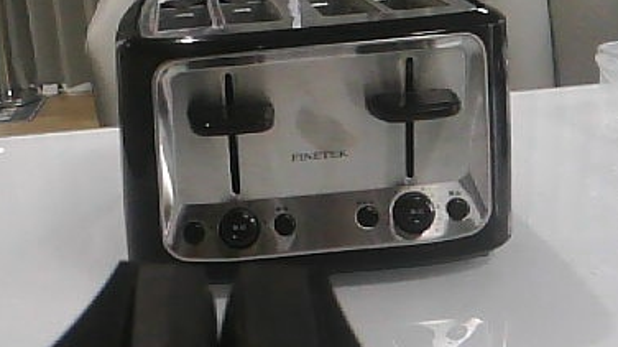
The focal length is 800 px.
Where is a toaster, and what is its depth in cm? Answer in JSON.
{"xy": [318, 119], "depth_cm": 51.4}
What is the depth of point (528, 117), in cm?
84.7
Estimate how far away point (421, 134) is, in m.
0.518
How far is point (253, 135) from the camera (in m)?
0.513
